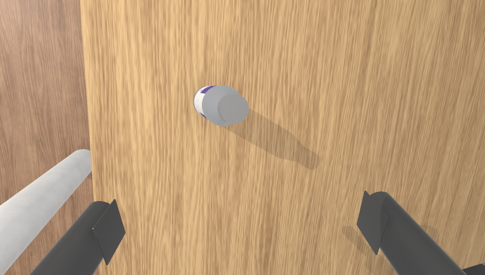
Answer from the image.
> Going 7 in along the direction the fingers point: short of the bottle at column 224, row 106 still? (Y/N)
N
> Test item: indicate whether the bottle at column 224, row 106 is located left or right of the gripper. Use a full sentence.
The lateral correction needed for the bottle at column 224, row 106 is to the left.
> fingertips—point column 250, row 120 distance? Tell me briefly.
Distance from the fingertips to point column 250, row 120: 11.9 in.
